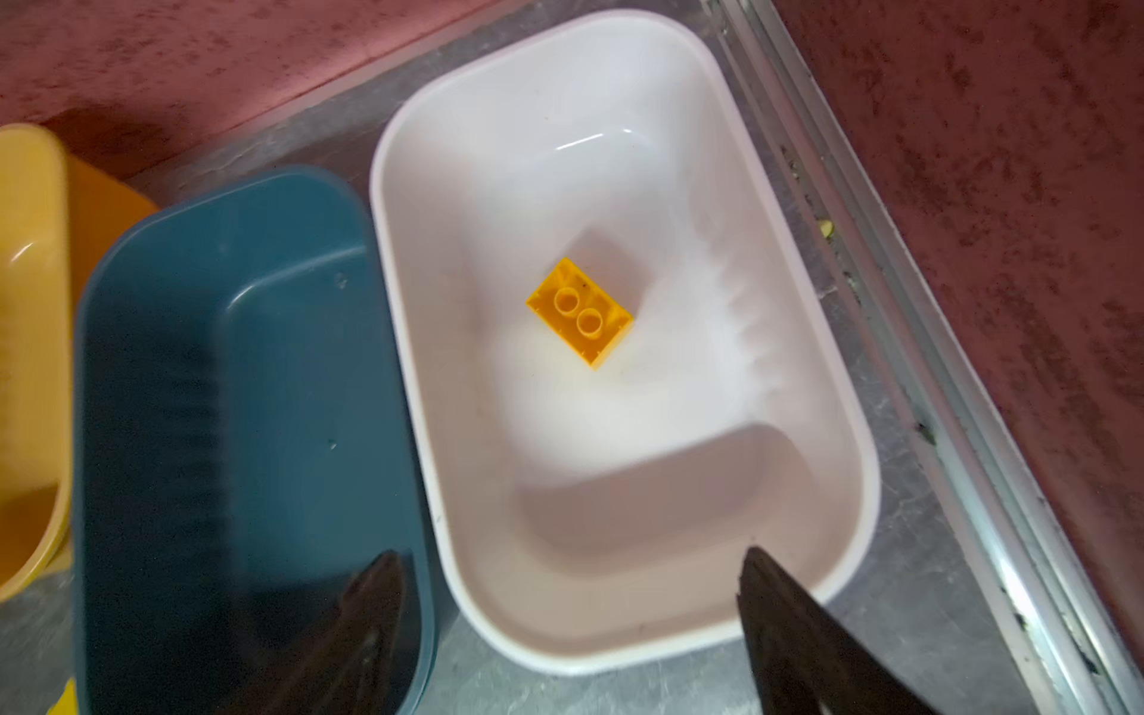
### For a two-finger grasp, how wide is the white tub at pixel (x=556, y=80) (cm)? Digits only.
16.5

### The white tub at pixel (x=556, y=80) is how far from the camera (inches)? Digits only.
8.1

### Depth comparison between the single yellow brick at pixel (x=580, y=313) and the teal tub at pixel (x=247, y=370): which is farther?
teal tub

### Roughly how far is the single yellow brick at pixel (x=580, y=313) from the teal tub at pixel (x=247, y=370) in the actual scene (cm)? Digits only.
21.6

